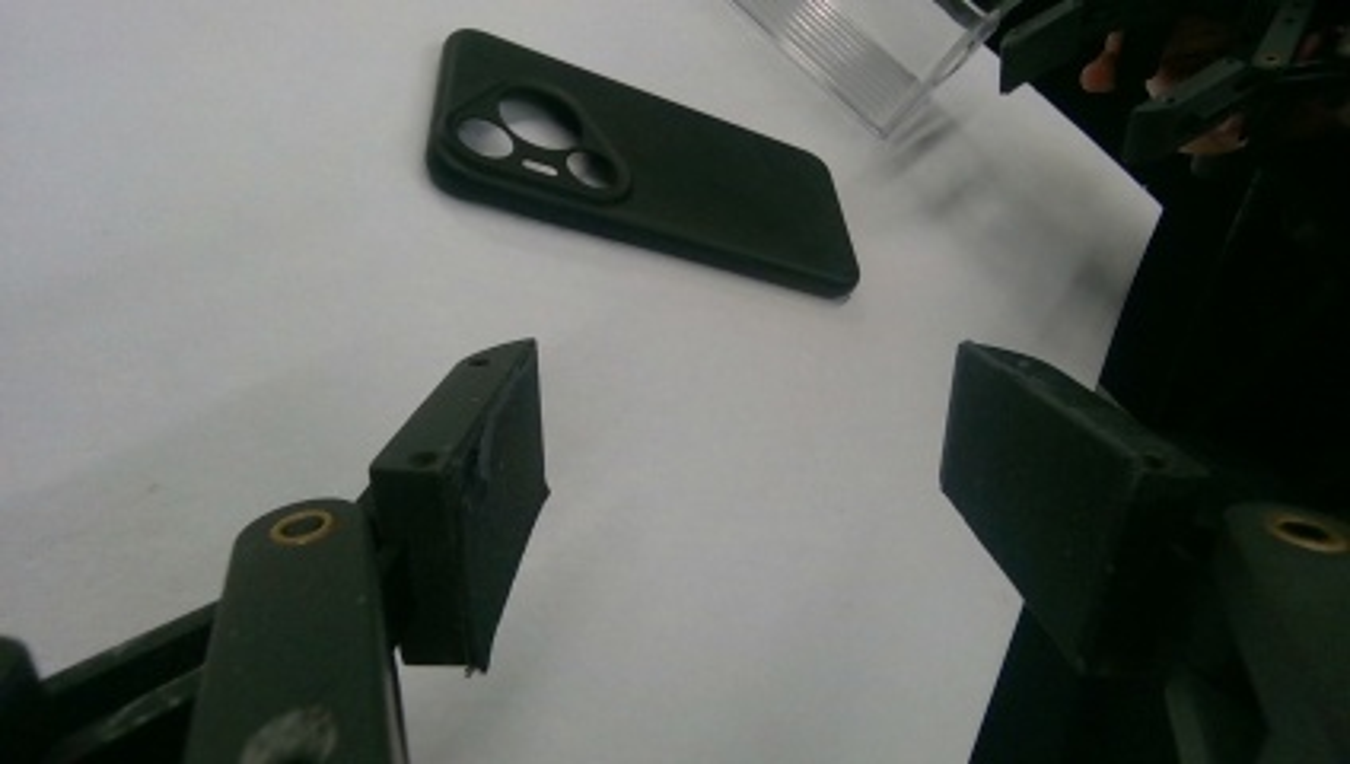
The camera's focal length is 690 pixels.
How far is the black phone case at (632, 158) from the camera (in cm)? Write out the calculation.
Real size ~ 16.1 cm
Endpoints: (438, 105), (841, 215)
Size in pixels = sqrt((841 - 438)**2 + (215 - 105)**2) = 418 px
Distance from the camera = focal length * real size / size in pixels = 690 * 16.1 / 418 = 26.6 cm
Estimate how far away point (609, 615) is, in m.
0.168
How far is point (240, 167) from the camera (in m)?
0.185
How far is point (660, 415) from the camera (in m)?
0.206
